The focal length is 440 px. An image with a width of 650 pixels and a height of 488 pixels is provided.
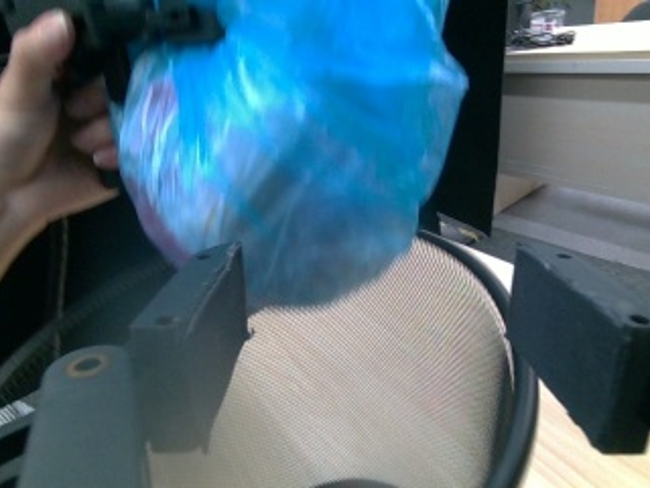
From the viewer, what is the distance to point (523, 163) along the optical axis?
178.8cm

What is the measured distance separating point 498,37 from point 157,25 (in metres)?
1.38

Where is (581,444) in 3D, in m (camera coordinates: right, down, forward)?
(0.233, 0.182, 0.391)

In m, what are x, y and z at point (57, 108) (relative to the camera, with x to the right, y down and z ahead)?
(-0.143, -0.072, 0.239)

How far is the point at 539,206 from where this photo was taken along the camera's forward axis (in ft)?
6.68

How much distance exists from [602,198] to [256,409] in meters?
2.03

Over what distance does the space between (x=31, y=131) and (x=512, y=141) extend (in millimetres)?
1834

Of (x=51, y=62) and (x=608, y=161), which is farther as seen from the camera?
(x=608, y=161)

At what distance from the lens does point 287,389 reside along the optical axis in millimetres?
526

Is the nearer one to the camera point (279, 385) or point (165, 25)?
point (165, 25)

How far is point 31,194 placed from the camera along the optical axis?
26.3cm

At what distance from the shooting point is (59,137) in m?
0.26

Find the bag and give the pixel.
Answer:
(305, 131)

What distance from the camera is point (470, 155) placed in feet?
5.06

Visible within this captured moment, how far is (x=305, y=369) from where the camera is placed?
54.8 cm

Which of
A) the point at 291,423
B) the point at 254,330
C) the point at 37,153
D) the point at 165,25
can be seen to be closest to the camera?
the point at 165,25

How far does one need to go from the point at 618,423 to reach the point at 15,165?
0.956 feet

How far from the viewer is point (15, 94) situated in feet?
0.74
